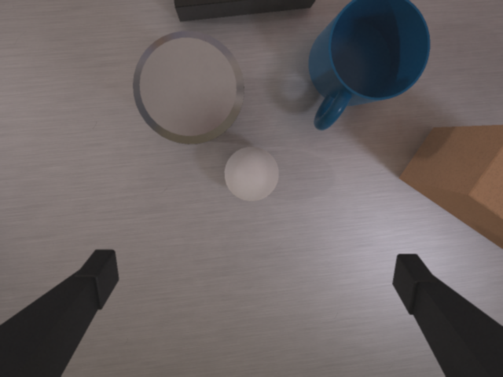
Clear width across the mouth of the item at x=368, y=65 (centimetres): 6.7 cm
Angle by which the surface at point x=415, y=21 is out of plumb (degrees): 0°
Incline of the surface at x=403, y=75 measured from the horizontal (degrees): 89°
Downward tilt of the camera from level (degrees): 81°
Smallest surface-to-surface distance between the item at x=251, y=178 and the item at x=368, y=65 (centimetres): 3.9 cm
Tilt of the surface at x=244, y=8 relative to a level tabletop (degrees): 90°
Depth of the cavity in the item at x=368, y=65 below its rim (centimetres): 5.6 cm
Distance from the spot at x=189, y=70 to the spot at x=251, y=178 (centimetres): 11.6 cm
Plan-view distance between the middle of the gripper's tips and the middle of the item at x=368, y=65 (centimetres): 14.5 cm
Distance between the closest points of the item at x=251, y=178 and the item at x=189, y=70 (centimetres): 1.7 cm
